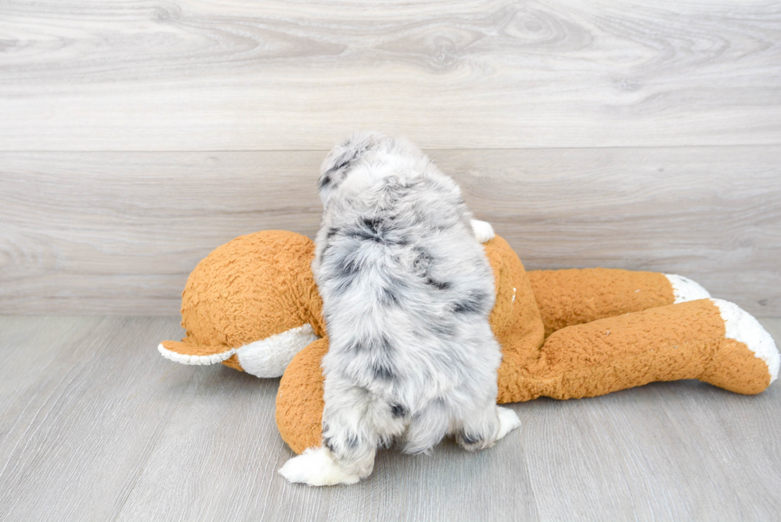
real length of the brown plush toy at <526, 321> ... 54.0 centimeters.
